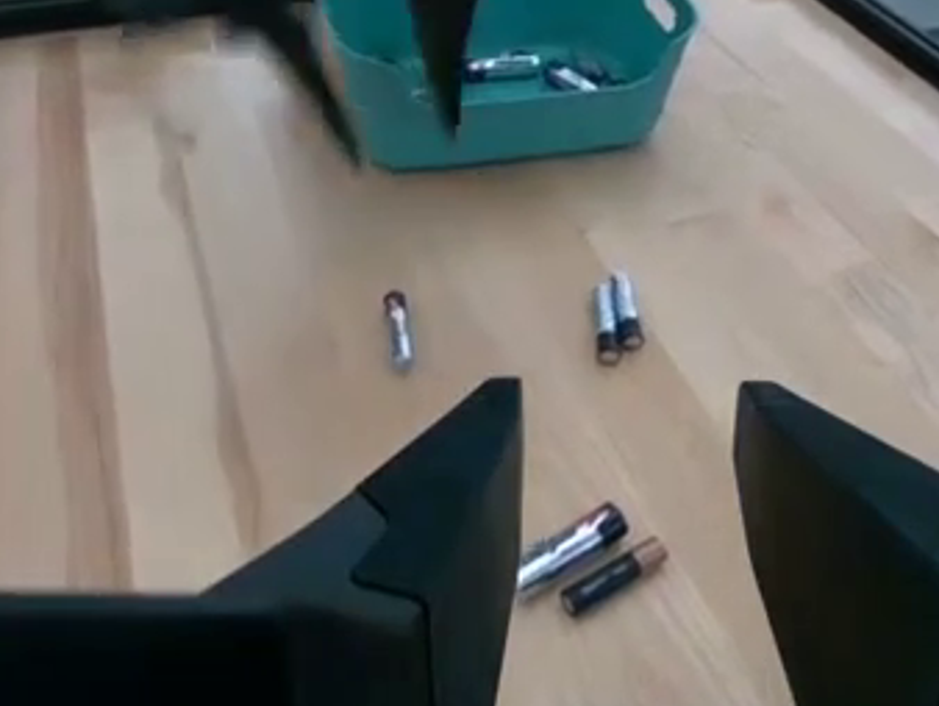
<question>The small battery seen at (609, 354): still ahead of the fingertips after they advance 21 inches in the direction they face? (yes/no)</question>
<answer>no</answer>
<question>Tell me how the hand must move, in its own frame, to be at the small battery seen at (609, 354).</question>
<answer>0.6 inches right; 5.1 inches down; 10.6 inches forward</answer>
